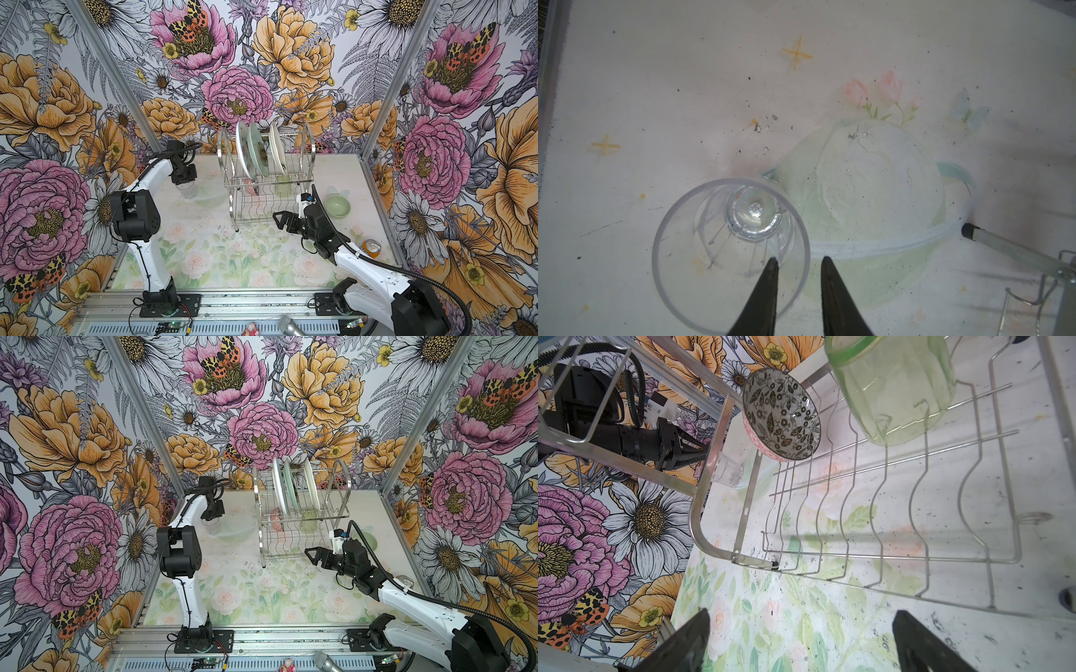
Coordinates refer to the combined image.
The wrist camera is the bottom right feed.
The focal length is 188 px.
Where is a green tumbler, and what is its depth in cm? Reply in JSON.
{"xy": [893, 385], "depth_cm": 13.5}
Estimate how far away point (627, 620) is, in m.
0.570
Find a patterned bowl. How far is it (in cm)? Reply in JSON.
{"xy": [780, 414], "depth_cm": 29.5}
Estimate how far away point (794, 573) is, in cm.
29.5
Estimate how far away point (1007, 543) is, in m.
0.151
